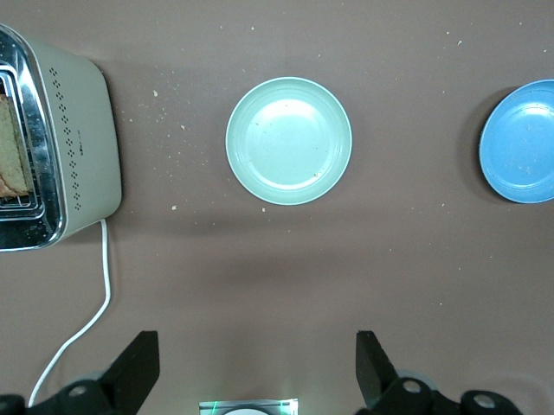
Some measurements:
If the gripper's shell got scuffed by the toaster, which side, left or right in the camera's view, would the scuff least likely be on?
Answer: right
Would the toaster be in the half of this photo touching the neighbouring image if the neighbour went on the right?
Answer: no
